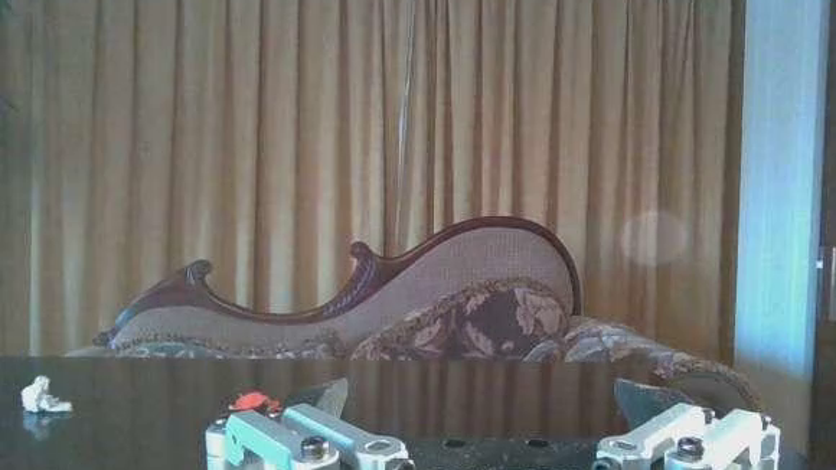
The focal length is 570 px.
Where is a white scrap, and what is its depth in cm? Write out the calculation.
Position in the image: (42, 397)
Edge pixels: (46, 377), (46, 413)
Apparent span = 413 − 377 = 36 px
Real span ≈ 3.7 cm
Distance = focal length × real span ÷ apparent span = 570 × 3.7 ÷ 36 = 58.6 cm
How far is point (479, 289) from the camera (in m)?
1.814
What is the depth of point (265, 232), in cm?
249.8
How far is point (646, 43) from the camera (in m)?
2.662
